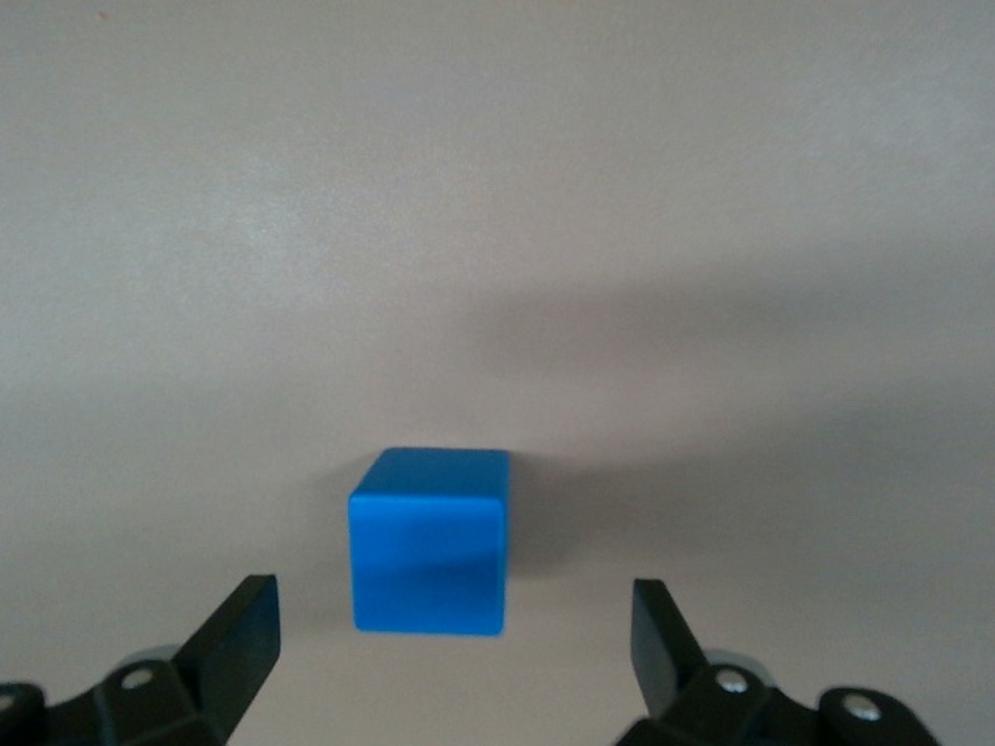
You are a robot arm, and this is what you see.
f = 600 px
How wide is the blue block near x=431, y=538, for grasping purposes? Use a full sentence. Width-wise, the blue block near x=431, y=538 comes in at 5.0 cm.
